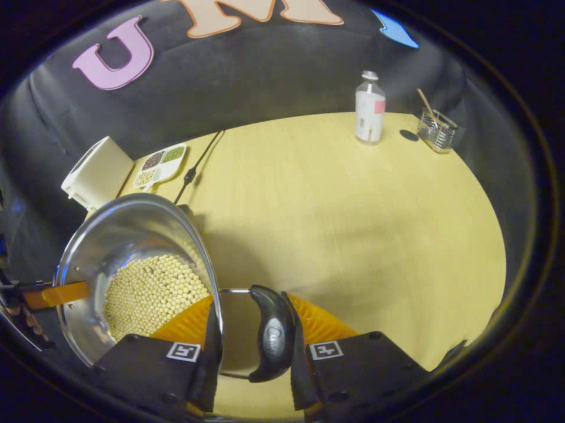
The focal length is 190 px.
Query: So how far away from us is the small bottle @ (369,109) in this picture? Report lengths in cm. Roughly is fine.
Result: About 29 cm.
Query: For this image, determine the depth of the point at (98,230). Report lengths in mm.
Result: Maybe 154 mm.
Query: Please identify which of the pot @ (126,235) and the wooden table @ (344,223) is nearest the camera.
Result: The pot, by the look of it.
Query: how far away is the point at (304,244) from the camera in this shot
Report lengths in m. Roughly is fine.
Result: 0.28 m from the camera.
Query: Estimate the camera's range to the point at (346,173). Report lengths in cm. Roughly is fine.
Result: Around 34 cm.
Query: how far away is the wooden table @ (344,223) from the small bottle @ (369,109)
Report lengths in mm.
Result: It comes to 261 mm.
